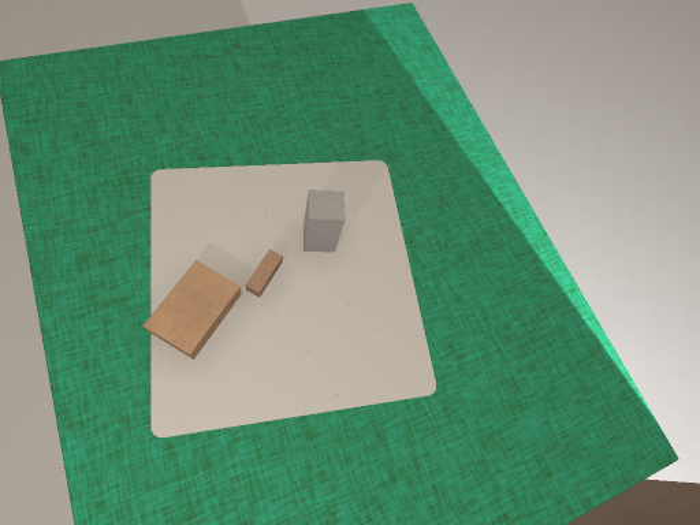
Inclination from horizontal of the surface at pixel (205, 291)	0 degrees
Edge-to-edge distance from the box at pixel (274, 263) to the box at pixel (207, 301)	0.9 cm
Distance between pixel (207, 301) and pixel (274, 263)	10.9 cm
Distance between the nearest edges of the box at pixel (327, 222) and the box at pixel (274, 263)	3.7 cm
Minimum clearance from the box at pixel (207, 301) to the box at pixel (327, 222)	11.6 cm
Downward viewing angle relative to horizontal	65 degrees
